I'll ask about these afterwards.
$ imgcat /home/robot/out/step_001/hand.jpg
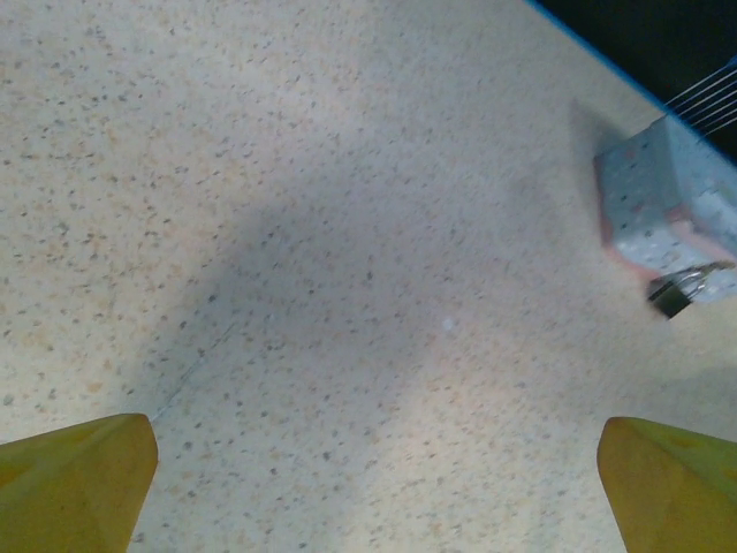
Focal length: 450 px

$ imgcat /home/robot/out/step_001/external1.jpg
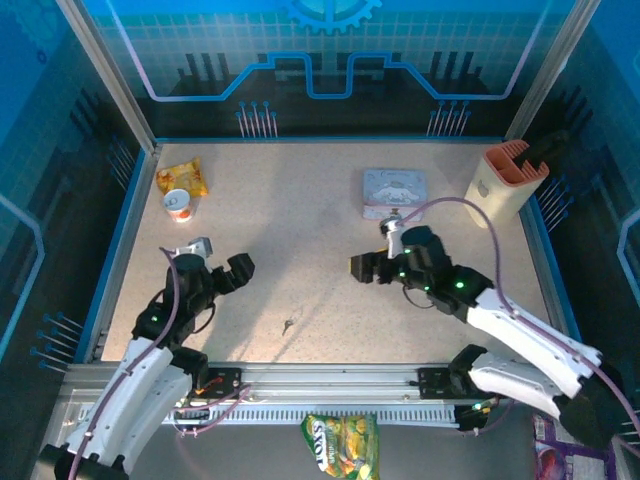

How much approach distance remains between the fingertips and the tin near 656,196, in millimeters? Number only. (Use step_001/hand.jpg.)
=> 319
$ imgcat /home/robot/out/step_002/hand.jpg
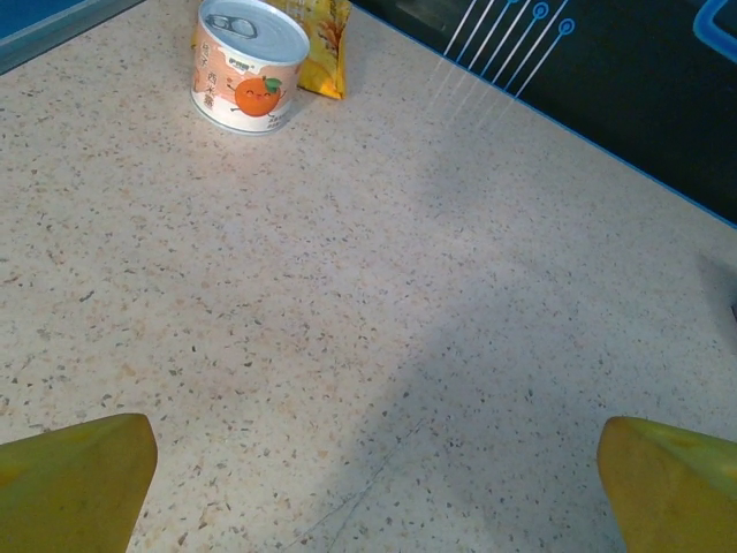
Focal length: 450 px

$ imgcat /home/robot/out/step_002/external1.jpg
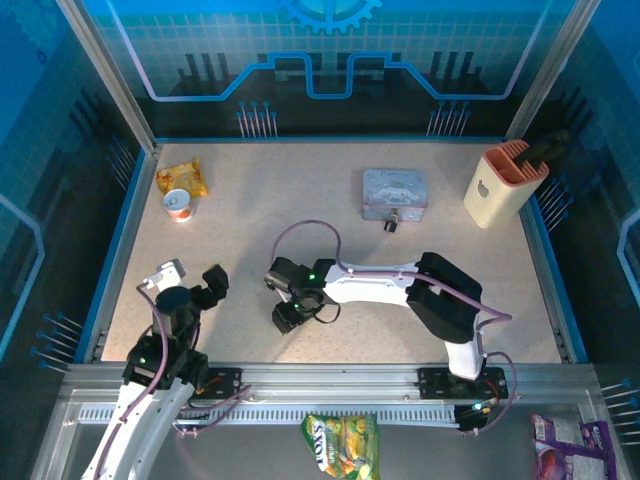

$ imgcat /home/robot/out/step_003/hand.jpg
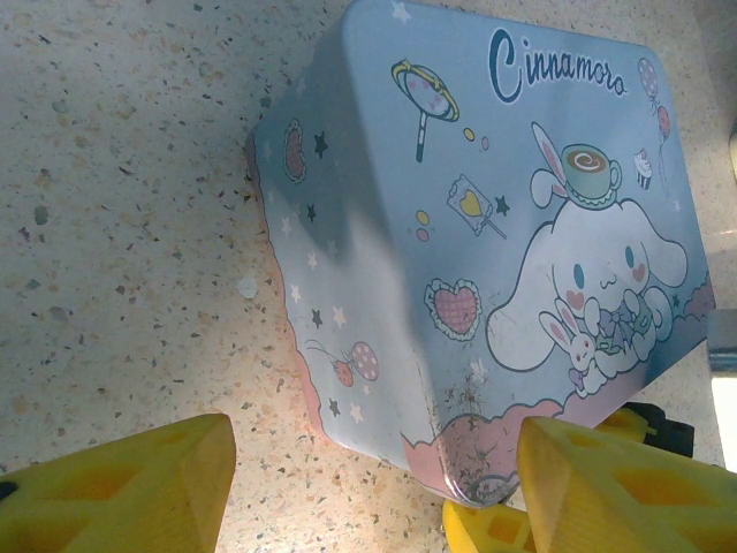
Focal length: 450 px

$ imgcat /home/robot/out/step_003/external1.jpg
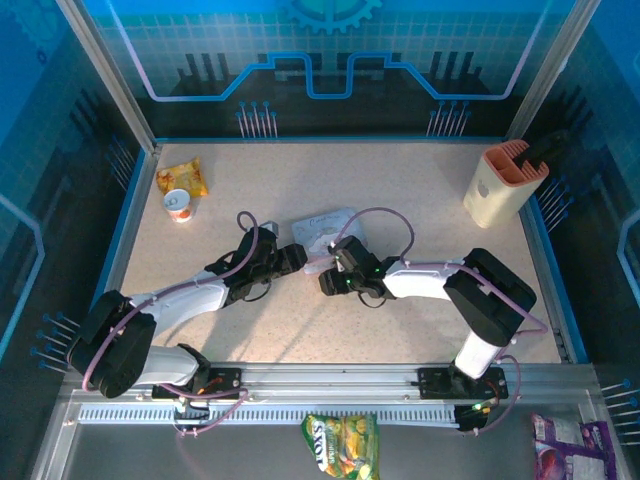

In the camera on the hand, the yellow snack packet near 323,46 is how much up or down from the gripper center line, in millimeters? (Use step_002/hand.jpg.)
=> up: 74
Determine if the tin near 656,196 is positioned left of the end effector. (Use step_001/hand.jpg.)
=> nope
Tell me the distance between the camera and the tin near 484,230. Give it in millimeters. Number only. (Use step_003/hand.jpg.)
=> 121
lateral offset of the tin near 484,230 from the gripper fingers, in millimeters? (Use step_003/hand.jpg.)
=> right: 29
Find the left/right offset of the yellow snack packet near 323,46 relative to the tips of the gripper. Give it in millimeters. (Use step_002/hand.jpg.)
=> left: 48
